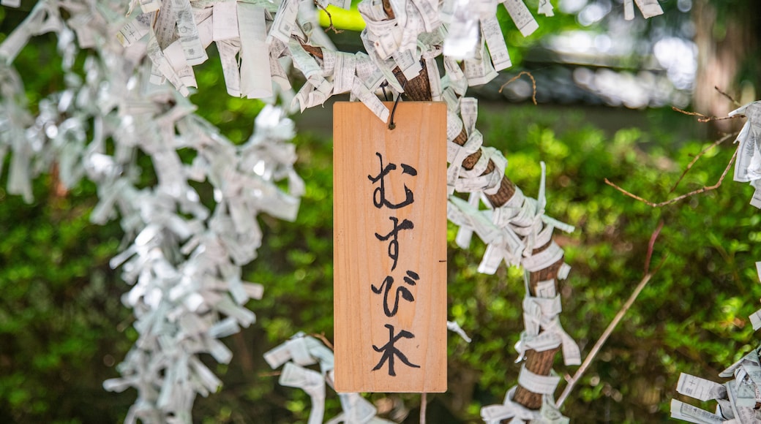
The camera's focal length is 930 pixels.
> Determine the physical width of the hanging wooden tag @ (x=391, y=248). (in centimeters) A rough figure will do. Number only.
11
> depth check: the bare branch @ (x=614, y=322) vs the hanging wooden tag @ (x=391, y=248), which is farther
bare branch
> I want to know how far the tree branch @ (x=681, y=196) is from the camera. (in centimeters) A rough figure will do. Number only.
101
> How long is the hanging wooden tag @ (x=391, y=248) physically in centimeters? A rough figure will do. Number only.
29
